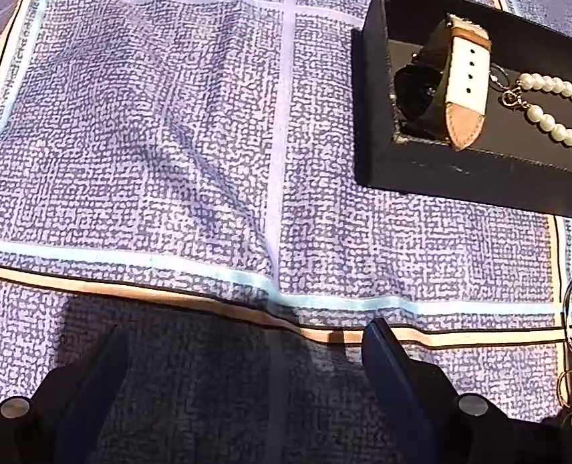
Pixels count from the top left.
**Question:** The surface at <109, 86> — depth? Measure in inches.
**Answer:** The surface at <109, 86> sits about 6.6 in away.

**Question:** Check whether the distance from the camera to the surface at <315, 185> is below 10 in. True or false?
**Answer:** True.

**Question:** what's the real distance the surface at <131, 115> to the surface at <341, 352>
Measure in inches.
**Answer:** About 5.2 in, straight-line.

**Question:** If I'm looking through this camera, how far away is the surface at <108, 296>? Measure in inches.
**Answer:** 5.6 in or so.

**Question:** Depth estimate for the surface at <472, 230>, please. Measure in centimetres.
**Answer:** It's roughly 17.5 cm from the lens.

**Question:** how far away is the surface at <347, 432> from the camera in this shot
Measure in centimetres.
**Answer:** Depth: 13.8 cm.

